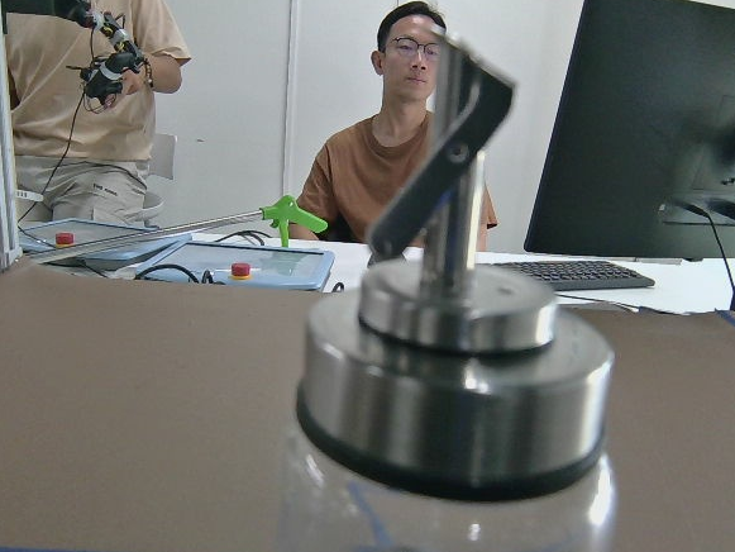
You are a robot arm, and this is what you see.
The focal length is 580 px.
cap (x, y)	<453, 393>
lens-to-surface at <185, 293> distance (centimetres)	60
the surface at <304, 243> distance from the surface at <669, 401> (centimetres)	92
